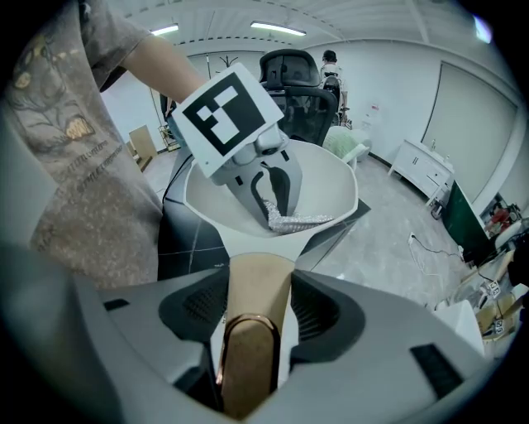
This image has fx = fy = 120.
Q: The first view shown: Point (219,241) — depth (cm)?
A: 21.7 centimetres
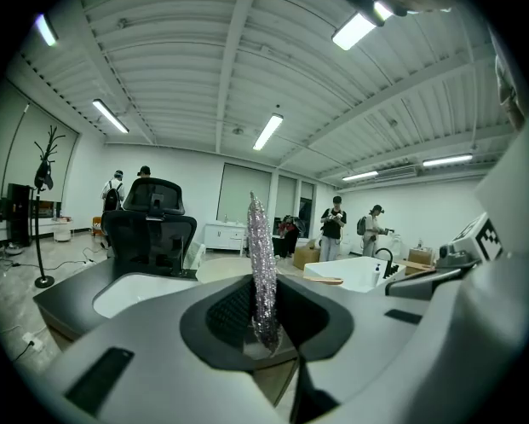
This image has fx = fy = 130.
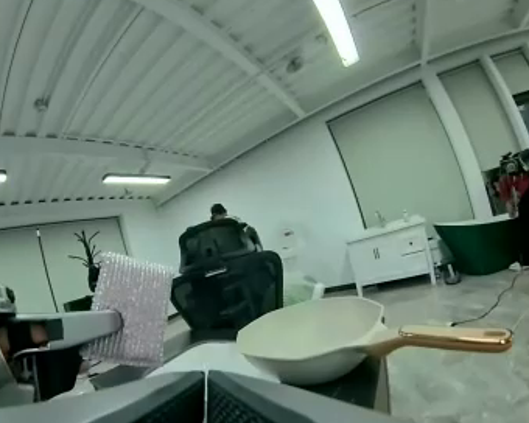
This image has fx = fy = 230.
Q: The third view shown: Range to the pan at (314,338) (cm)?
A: 53.6 centimetres
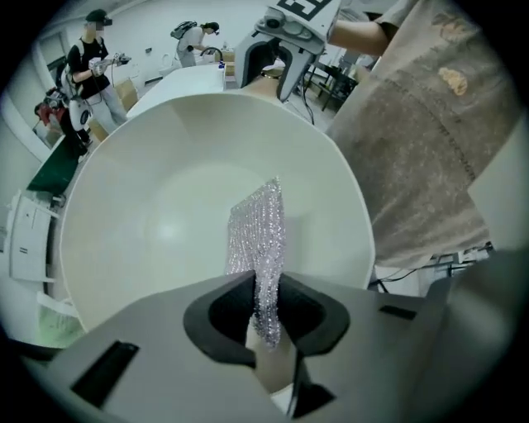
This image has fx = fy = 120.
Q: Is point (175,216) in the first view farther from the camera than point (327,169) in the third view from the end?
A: no
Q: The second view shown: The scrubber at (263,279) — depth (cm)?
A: 9.0 centimetres
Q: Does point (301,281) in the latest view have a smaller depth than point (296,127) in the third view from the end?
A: yes
